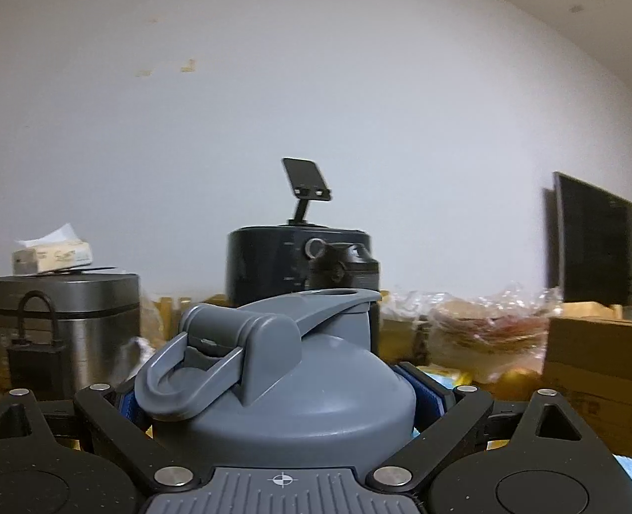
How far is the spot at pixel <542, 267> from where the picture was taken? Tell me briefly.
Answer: I'd say 1.32 metres.
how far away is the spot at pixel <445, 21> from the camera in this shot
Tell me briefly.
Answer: 1.24 metres from the camera.
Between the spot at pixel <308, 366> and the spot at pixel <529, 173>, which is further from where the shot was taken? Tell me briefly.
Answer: I'd go with the spot at pixel <529, 173>.
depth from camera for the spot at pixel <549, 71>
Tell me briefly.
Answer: Estimated at 1.41 metres.
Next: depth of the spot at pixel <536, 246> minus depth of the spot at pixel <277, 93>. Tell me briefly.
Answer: Something like 0.27 metres.
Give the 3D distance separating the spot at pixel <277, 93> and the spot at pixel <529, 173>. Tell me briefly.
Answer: They're about 1.03 metres apart.
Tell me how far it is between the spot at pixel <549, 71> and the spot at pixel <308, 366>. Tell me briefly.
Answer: I get 2.01 metres.
